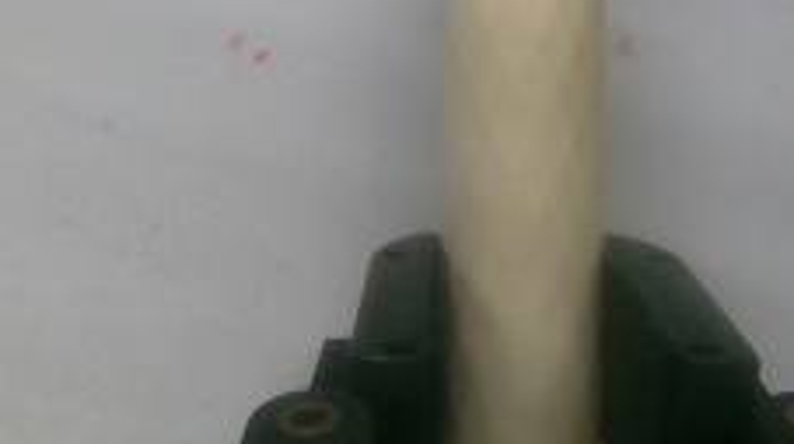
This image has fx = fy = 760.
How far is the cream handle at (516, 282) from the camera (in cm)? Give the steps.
Physical span ≈ 1.8 cm
Endpoints: (448, 282), (595, 283)
Apparent span = √((595 − 448)² + (283 − 282)²) = 147 px
Depth = focal length × physical span / apparent span = 760 × 1.8 / 147 = 9.3 cm
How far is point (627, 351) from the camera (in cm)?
8.6
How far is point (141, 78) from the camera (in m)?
0.146
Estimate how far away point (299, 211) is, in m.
0.136
